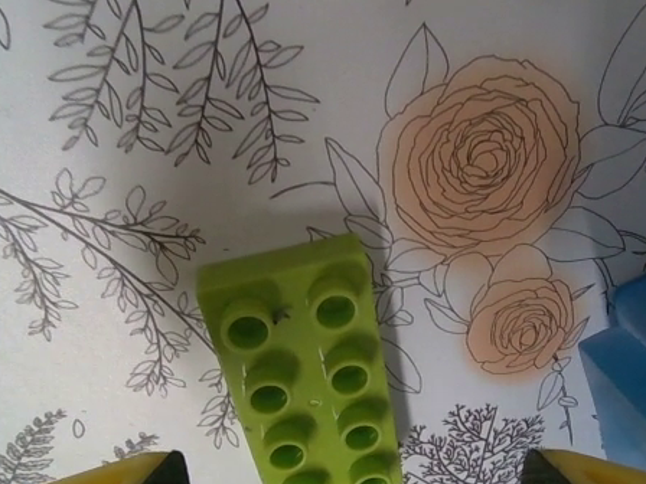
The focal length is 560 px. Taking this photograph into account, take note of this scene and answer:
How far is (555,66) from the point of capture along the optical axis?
0.333 ft

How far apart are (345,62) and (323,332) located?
0.048 m

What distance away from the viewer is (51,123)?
0.309 ft

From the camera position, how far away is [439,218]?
0.365 ft

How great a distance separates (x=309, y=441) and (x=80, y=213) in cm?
6.5

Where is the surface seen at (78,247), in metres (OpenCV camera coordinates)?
(-0.044, 0.001, 0.104)

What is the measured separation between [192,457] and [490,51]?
0.107 m

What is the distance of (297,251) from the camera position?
0.352 feet

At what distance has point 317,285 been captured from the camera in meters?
0.103

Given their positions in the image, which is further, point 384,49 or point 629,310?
point 629,310

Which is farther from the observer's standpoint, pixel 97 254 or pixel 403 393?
pixel 403 393

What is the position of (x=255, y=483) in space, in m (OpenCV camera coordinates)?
(-0.016, 0.059, 0.135)

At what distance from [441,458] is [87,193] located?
105mm

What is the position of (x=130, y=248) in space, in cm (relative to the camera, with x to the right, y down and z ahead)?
(-3.6, 0.1, 10.5)

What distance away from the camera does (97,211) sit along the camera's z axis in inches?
3.99

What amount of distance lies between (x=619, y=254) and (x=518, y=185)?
32 mm

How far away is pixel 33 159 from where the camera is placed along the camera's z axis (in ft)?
0.315

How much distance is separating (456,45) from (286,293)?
0.053 m

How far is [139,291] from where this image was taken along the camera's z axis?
10.9cm

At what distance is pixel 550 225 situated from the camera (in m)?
0.115
